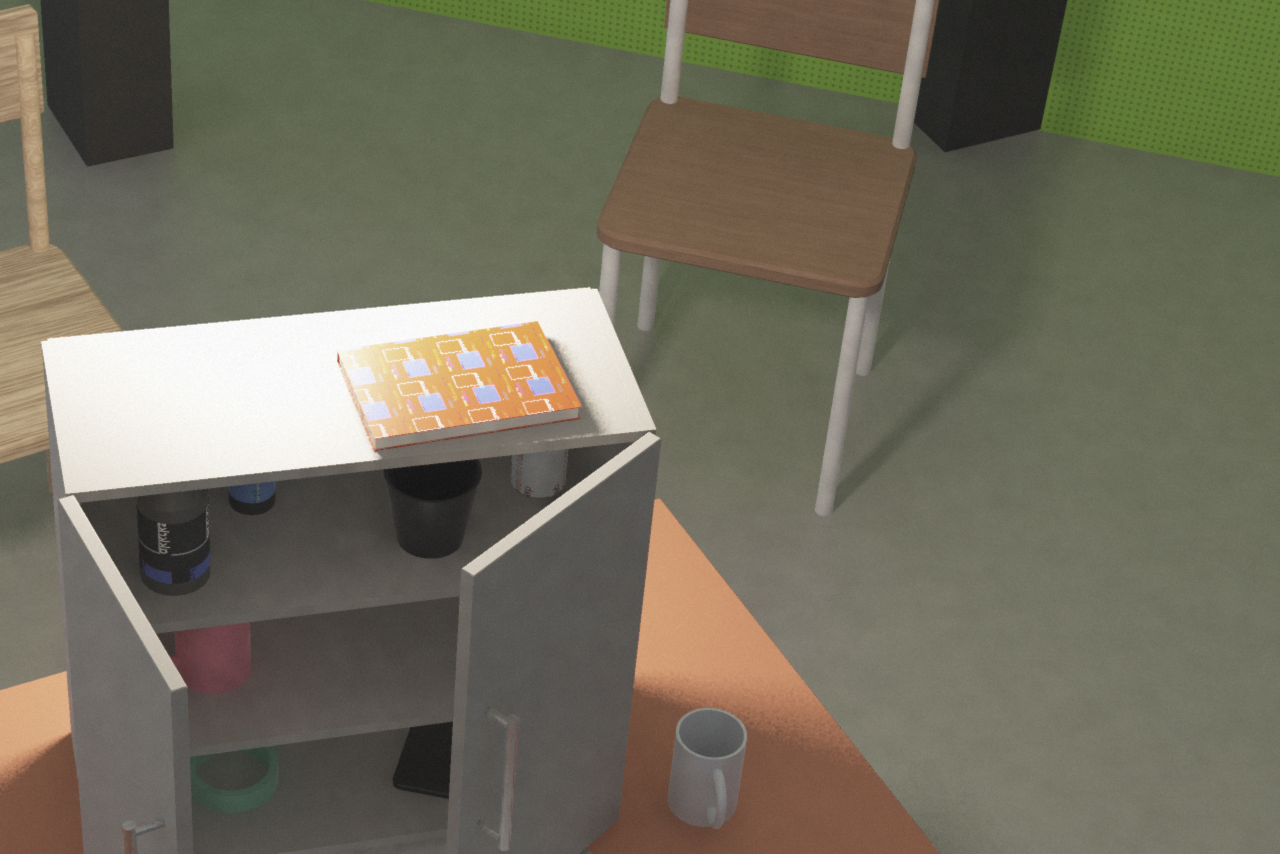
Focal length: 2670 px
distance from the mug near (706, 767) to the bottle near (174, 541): 0.6 metres
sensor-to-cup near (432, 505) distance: 2.4 metres
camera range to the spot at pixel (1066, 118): 5.2 metres
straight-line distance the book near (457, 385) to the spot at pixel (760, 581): 1.8 metres
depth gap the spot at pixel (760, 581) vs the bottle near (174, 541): 1.7 metres
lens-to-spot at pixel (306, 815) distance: 2.7 metres
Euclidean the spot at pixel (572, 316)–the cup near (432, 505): 0.2 metres
